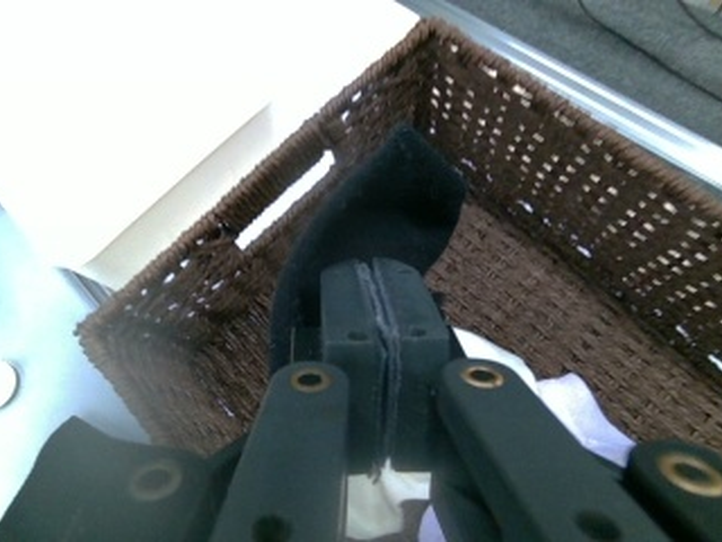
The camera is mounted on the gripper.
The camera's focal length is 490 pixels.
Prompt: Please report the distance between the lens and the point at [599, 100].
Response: 48.9 in

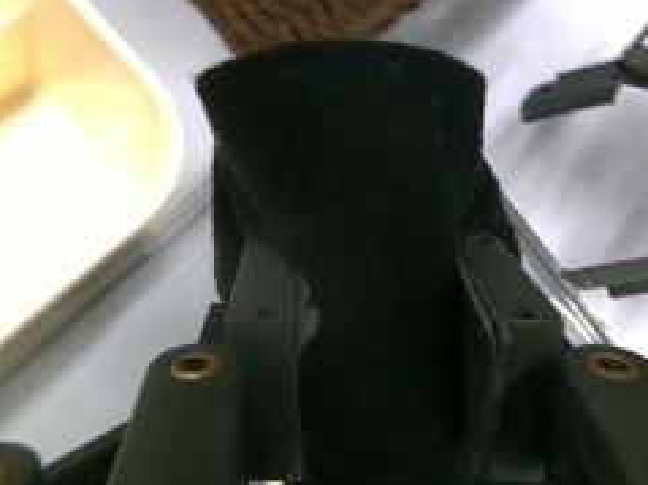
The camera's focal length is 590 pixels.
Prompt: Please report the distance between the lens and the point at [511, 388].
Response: 3.0 in

